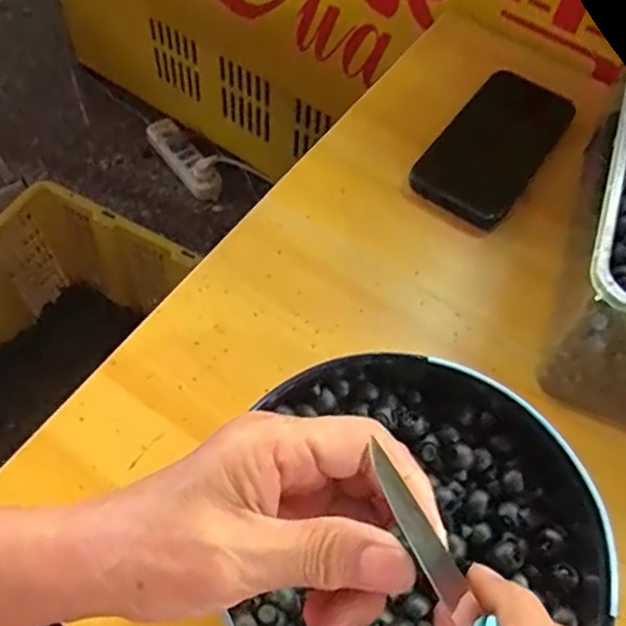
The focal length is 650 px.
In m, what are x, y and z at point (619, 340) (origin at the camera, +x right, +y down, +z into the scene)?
(0.168, 0.015, 0.355)

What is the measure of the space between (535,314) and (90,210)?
601 mm

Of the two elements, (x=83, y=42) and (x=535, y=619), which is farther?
(x=83, y=42)

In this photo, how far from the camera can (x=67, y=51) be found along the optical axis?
1.272m

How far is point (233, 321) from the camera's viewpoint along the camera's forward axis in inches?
17.53

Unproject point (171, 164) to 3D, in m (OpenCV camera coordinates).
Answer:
(-0.253, -0.265, 1.161)

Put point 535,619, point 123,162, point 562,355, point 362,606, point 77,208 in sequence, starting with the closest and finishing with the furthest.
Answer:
point 535,619
point 362,606
point 562,355
point 77,208
point 123,162

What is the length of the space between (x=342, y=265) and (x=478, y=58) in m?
0.249

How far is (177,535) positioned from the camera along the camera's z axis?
0.218 metres

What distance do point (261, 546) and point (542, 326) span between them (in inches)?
12.22

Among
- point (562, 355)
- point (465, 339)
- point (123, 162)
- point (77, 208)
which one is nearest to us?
point (562, 355)

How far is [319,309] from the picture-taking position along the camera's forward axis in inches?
17.94

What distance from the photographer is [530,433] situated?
1.208ft

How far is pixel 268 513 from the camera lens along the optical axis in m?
0.227

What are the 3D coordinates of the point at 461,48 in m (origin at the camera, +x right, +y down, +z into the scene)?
(0.132, -0.236, 0.579)

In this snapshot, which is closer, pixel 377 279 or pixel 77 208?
pixel 377 279

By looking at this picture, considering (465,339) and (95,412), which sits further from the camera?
(465,339)

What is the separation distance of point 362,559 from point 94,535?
96 millimetres

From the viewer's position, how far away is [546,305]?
468mm

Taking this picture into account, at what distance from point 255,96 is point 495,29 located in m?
0.536

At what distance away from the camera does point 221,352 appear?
43.4cm

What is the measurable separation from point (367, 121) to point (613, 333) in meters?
0.284

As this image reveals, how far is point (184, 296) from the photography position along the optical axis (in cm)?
44.8
